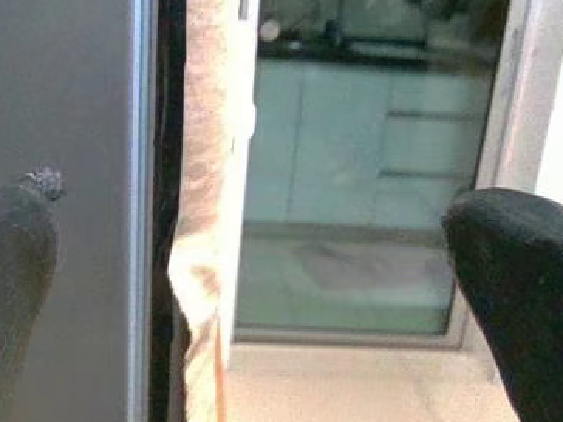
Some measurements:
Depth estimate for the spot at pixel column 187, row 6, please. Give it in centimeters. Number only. 25.3
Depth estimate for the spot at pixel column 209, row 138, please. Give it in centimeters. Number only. 27.7
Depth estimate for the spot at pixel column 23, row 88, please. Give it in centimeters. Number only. 24.8
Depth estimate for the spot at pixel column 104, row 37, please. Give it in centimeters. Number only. 24.6
